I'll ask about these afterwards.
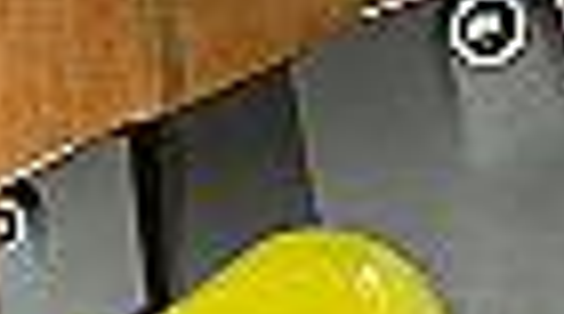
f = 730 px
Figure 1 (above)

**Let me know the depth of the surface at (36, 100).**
It's 1.165 meters away.

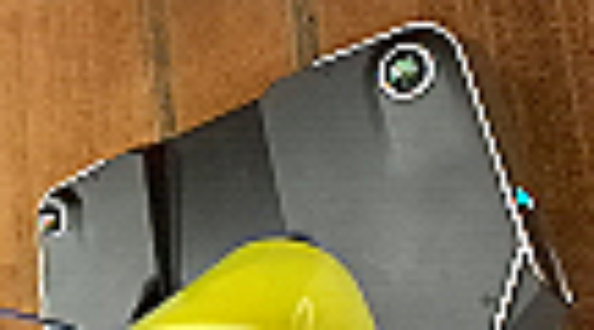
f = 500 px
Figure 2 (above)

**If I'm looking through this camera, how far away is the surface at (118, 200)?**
Its depth is about 0.663 meters.

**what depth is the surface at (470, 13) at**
The depth is 0.736 meters.

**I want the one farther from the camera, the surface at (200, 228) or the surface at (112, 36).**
The surface at (112, 36) is farther.

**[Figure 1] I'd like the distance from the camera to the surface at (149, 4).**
1.047 meters.

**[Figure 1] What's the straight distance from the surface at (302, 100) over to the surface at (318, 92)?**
0.016 meters

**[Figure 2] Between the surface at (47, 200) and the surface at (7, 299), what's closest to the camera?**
The surface at (47, 200) sits closer.

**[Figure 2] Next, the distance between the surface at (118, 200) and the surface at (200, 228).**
approx 0.129 meters

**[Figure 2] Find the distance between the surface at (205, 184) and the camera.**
Roughly 0.631 meters from the viewpoint.

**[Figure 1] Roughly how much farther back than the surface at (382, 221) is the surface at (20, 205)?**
0.246 meters behind.

